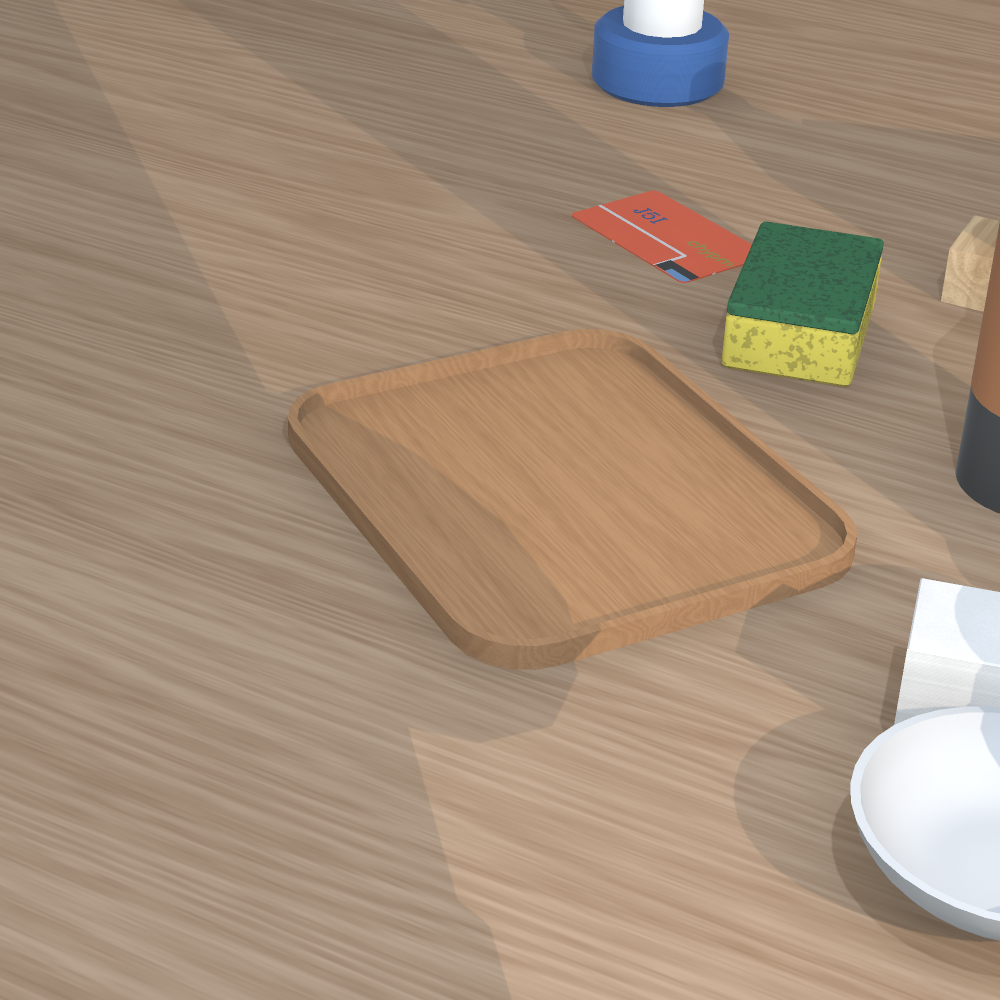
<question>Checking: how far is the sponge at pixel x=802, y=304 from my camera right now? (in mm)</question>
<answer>approximately 887 millimetres</answer>
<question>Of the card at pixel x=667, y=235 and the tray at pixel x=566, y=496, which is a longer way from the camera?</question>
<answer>the card</answer>
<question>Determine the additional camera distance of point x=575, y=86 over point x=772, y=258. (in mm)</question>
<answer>approximately 244 millimetres</answer>
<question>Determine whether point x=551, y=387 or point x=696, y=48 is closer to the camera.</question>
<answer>point x=551, y=387</answer>
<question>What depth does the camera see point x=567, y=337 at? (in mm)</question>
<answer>approximately 903 millimetres</answer>
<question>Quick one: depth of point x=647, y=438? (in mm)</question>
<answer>approximately 847 millimetres</answer>
